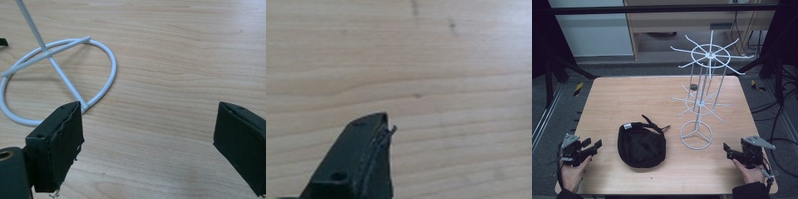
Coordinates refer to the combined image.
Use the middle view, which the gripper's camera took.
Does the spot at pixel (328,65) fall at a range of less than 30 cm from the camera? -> Yes.
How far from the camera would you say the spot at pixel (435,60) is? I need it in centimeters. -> Around 21.0 cm.
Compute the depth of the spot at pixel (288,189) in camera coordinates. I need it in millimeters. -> Around 154 mm.
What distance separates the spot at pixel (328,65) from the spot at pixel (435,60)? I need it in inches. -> Around 2.2 in.
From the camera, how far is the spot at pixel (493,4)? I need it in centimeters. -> Around 24.8 cm.
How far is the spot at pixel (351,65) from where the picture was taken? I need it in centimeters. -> Around 20.0 cm.
